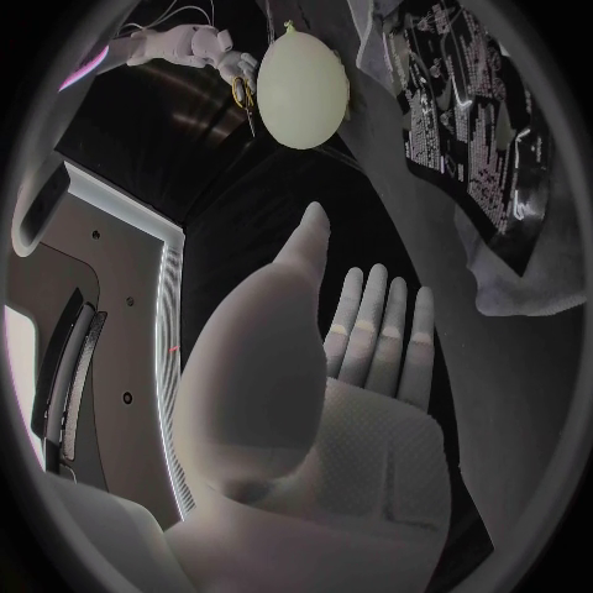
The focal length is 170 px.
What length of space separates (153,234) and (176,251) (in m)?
0.278

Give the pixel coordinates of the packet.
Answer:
(475, 117)

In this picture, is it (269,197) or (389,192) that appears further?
(269,197)

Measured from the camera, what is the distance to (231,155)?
1.148m

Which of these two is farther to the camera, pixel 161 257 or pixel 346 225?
pixel 161 257

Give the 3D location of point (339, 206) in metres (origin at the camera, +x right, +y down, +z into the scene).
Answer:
(0.187, -0.342, 0.736)

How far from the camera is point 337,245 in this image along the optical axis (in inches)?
28.19

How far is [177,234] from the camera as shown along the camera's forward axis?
1.484 metres

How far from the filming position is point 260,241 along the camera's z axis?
95.1 centimetres

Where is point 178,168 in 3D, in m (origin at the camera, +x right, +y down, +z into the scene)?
(-1.052, -0.902, 1.077)

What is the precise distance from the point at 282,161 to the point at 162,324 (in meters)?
1.435

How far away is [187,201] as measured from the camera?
136.6 centimetres

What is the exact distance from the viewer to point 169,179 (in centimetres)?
111.7

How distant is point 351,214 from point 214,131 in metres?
1.161

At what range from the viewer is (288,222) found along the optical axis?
0.867m

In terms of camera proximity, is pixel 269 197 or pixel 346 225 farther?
pixel 269 197

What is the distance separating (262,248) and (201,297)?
0.642m

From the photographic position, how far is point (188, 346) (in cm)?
120.7
